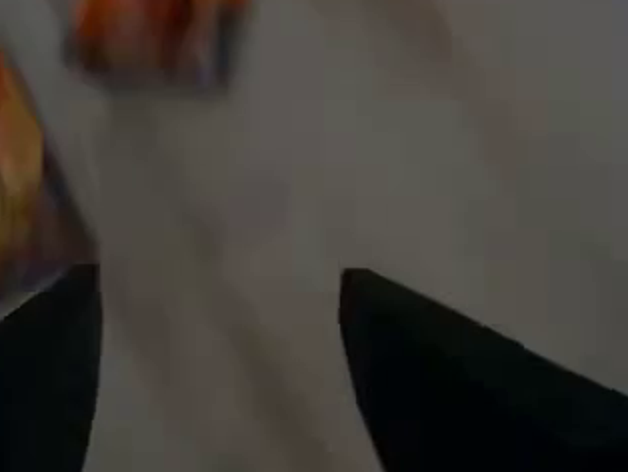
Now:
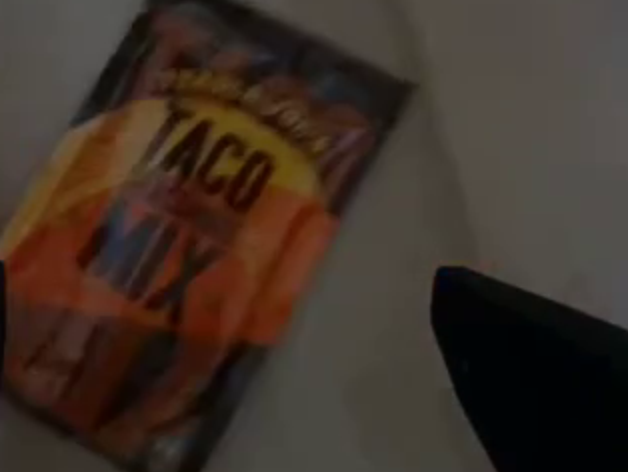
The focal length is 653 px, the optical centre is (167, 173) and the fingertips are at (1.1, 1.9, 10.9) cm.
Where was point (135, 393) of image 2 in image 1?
[176, 33]
